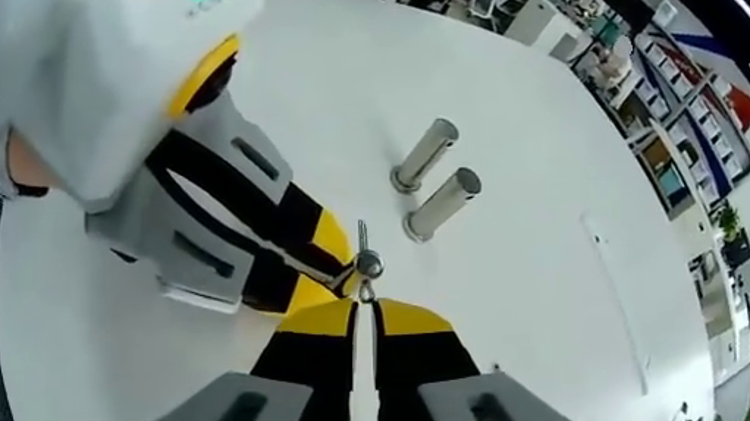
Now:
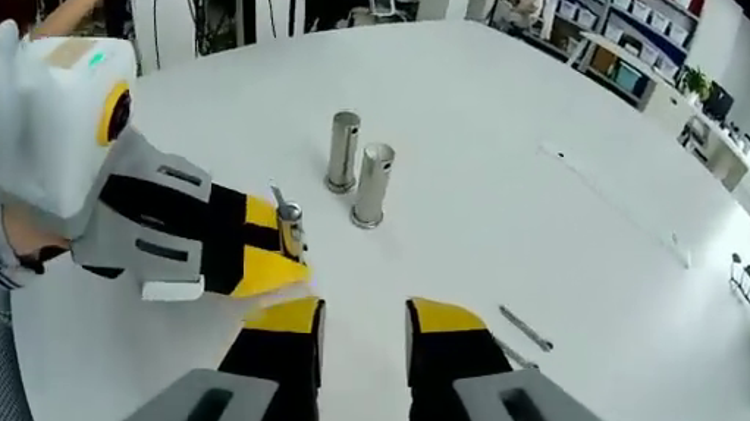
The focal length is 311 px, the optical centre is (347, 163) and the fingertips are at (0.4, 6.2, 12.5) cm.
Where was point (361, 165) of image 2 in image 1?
[443, 182]
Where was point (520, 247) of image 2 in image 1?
[533, 315]
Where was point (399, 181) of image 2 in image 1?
[467, 211]
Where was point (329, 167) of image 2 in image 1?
[402, 164]
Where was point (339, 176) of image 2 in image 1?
[410, 177]
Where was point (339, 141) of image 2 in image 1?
[428, 146]
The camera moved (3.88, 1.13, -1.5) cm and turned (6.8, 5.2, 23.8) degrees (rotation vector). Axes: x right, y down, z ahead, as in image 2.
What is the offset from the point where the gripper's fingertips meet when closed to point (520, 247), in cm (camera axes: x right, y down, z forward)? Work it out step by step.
Match in image 1: (533, 315)
Lens distortion: too large to triangulate
Estimated depth ≈ 22.2 cm
Right of the camera ≈ 14.3 cm
Down from the camera ≈ 6.9 cm
Offset = (right, down, depth) - fingertips = (14.3, 6.9, 22.2) - (0.4, 6.2, 12.5) = (13.9, 0.7, 9.7) cm
Between the fingers? no
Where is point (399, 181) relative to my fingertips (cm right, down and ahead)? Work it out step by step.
Match in image 1: (467, 211)
Lens distortion: too large to triangulate
Estimated depth ≈ 27.0 cm
Right of the camera = (x - centre x) * depth / focal length = (399 - 347) * 27.0 / 311 = 4.5 cm
Down from the camera = (y - centre y) * depth / focal length = (181 - 163) * 27.0 / 311 = 1.6 cm
Offset = (right, down, depth) - fingertips = (4.5, 1.6, 27.0) - (0.4, 6.2, 12.5) = (4.1, -4.6, 14.5) cm
Between the fingers? no
